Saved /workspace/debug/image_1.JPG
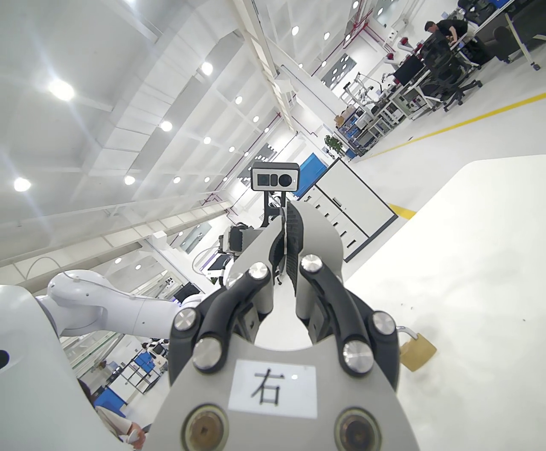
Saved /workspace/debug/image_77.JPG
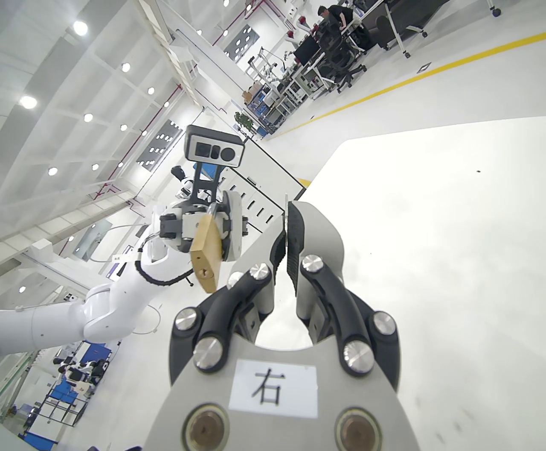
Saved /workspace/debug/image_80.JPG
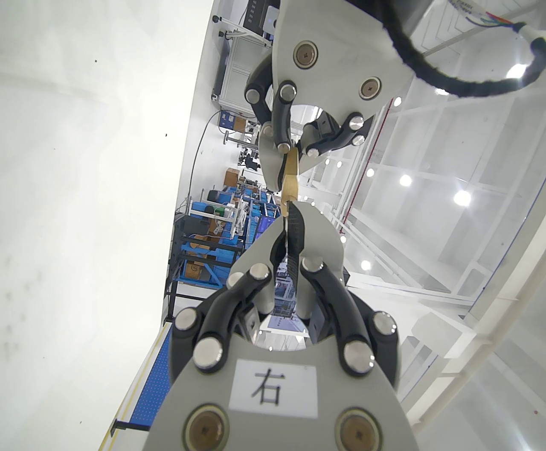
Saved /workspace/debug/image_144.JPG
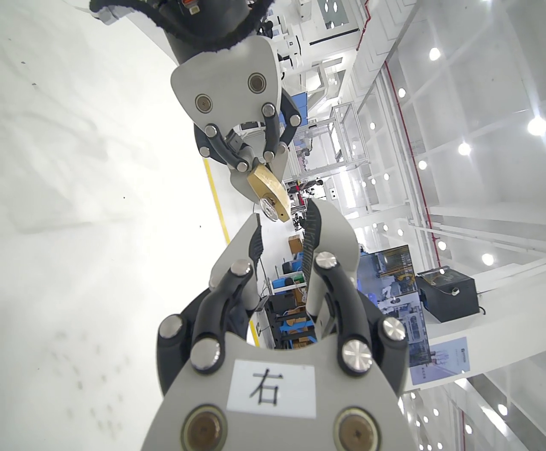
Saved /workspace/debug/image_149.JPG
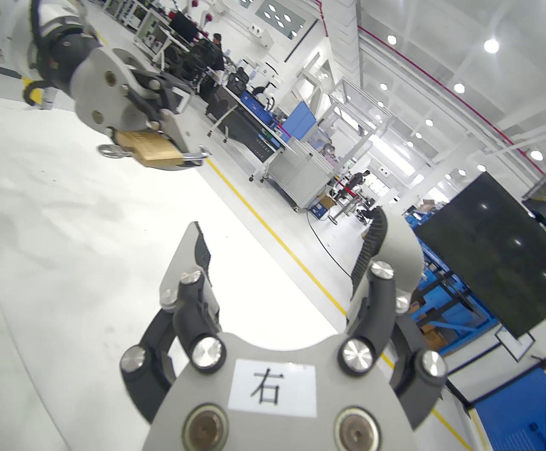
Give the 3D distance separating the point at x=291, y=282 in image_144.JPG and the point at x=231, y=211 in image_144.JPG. about 1.75 meters
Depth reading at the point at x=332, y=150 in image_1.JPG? about 6.47 meters
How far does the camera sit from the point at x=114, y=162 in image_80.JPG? about 0.23 meters
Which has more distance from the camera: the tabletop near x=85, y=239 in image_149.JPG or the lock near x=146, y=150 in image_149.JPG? the tabletop
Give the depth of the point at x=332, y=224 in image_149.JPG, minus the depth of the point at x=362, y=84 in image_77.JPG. 1.67 meters
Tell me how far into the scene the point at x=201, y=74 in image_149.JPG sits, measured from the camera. about 4.19 meters
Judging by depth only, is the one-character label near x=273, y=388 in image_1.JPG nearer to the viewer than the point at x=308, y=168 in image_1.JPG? yes
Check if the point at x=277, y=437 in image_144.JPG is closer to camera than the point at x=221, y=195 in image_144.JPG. yes
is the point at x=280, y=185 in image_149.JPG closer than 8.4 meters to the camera yes
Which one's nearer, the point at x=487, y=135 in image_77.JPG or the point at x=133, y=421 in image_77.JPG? the point at x=487, y=135 in image_77.JPG
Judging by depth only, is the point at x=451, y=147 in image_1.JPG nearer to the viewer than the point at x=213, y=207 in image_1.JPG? yes
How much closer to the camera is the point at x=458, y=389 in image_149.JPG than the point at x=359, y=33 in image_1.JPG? 3.58 meters
